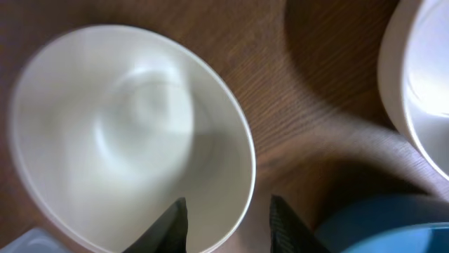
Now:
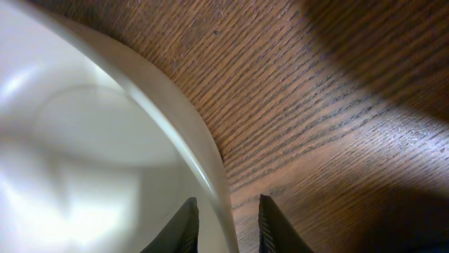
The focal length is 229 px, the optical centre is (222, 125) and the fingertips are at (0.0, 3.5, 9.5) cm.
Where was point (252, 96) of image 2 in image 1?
[261, 102]
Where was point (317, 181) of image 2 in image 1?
[298, 156]
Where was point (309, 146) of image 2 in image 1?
[293, 133]
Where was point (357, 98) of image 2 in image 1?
[320, 105]
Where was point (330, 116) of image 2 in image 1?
[305, 115]
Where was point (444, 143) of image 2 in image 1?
[369, 133]
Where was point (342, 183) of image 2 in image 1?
[313, 158]
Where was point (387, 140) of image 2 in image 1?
[339, 131]
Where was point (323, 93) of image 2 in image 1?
[302, 102]
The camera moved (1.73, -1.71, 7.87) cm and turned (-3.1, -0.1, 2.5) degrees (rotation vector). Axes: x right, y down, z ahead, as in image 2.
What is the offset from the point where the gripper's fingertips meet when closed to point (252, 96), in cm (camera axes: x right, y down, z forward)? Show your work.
In image 1: (261, 102)
Lens distortion: small
Corrected for the turn = (261, 102) rotated by (3.1, 0.1, -2.5) degrees = (260, 88)
Disparity in x = 260 − 252 = 8 px, too small to triangulate
Estimated depth ≈ 11.1 cm
Right of the camera = (x − centre x) × depth / focal length = (252 − 222) × 11.1 / 229 = 1.5 cm
Down from the camera = (y − centre y) × depth / focal length = (96 − 125) × 11.1 / 229 = -1.4 cm
Offset = (right, down, depth) − fingertips = (1.5, -1.4, 11.1) − (0.0, 3.5, 9.5) = (1.5, -4.9, 1.6) cm
If I closed now, would that point be between the fingertips? no
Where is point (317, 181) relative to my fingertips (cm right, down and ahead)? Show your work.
In image 1: (298, 156)
Lens distortion: small
Corrected for the turn = (298, 156) rotated by (3.1, 0.1, -2.5) degrees = (299, 140)
Disparity in y = 140 − 181 = -41 px
Pixels from centre = 140 − 125 = 15 px
Depth = (focal length × move down − pixels from centre × move ahead) / disparity = (229 × (-1.71) − 15 × 7.87) / (-41) = (-391.59 − 118.05) / (-41) = -509.64 / (-41) = 12.4 cm
Right of the camera = (x − centre x) × depth / focal length = (317 − 222) × 12.4 / 229 = 5.1 cm
Down from the camera = (y − centre y) × depth / focal length = (181 − 125) × 12.4 / 229 = 3.0 cm
Offset = (right, down, depth) − fingertips = (5.1, 3.0, 12.4) − (0.0, 3.5, 9.5) = (5.1, -0.5, 2.9) cm
If I closed now, would that point be between the fingertips? no
